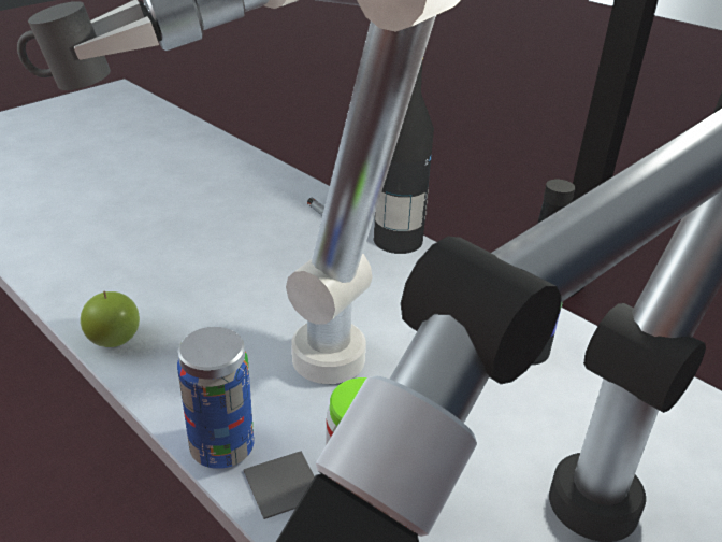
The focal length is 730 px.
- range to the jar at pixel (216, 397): 687 mm
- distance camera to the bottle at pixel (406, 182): 1026 mm
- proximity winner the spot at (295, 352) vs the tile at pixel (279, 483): the tile at pixel (279, 483)
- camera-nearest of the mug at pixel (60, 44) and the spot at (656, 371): the spot at (656, 371)
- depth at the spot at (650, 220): 481 mm
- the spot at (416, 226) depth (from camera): 1076 mm
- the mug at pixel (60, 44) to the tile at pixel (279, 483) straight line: 568 mm
